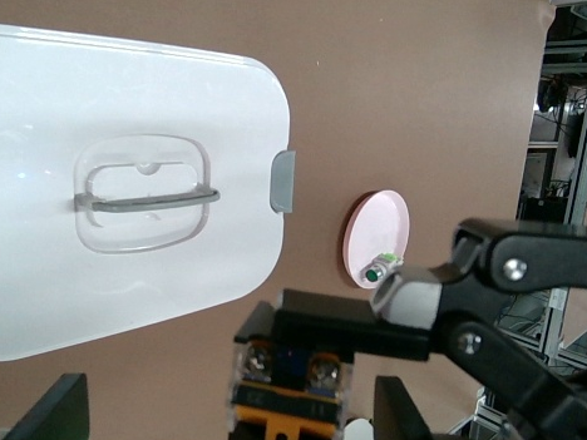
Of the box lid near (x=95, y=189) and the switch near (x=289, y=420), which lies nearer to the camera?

the switch

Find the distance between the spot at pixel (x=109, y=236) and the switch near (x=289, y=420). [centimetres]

around 26.9 centimetres

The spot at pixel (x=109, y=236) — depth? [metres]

around 0.379 metres

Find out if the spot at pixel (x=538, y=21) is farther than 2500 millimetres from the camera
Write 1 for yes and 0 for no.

0

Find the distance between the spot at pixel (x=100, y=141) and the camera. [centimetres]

around 35.9 centimetres

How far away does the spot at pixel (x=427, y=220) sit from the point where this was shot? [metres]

around 1.046 metres

